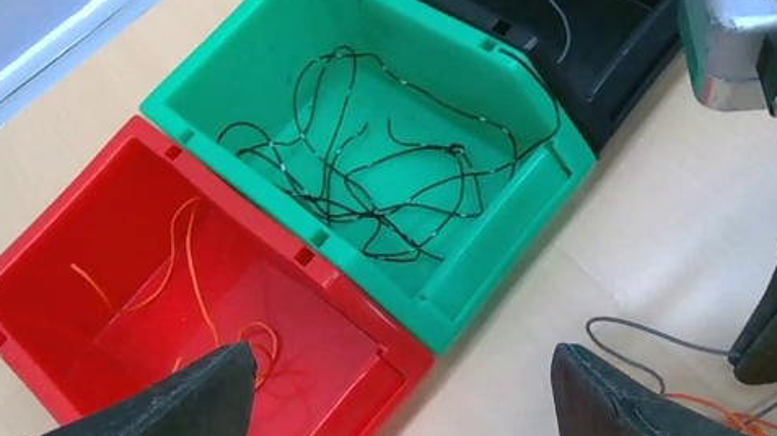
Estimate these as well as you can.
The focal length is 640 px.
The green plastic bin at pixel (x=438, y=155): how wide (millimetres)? My estimate is 120 millimetres.
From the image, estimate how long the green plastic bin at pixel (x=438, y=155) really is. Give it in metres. I'd guess 0.181 metres.
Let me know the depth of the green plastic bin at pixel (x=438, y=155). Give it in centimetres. The camera is 34.8 centimetres from the green plastic bin at pixel (x=438, y=155).
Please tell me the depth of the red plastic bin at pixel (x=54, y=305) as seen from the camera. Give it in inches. 12.1 inches, roughly.
